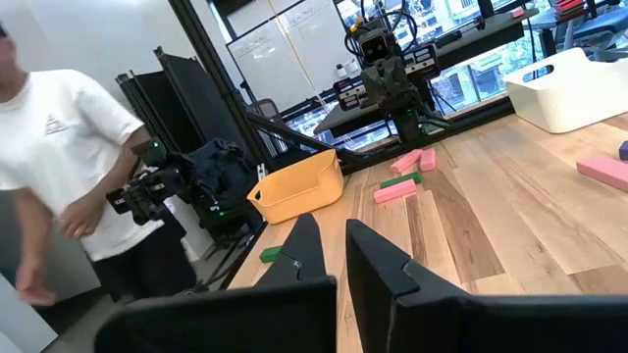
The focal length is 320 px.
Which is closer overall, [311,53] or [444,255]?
[444,255]

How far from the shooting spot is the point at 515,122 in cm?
62.5

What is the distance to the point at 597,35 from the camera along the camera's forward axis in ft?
6.43

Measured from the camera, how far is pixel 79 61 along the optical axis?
8.796 ft

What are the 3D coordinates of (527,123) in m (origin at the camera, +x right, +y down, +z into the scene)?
(0.389, -0.103, 0.595)

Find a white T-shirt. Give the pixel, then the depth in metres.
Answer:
(69, 158), 1.004 metres

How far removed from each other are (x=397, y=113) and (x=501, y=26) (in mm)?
532

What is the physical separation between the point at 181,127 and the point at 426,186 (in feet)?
9.91

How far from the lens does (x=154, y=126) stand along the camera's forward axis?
9.582 ft

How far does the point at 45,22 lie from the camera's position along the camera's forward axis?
2.54 metres

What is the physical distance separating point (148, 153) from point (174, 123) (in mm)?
2516

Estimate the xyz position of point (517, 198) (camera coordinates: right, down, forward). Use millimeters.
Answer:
(252, 27, 406)

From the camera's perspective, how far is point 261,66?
3.41 meters

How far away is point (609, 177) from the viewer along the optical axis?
1.144 feet

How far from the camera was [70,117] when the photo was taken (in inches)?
39.46

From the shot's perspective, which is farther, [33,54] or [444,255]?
[33,54]

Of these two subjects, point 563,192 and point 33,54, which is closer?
point 563,192

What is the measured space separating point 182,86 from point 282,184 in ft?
7.77
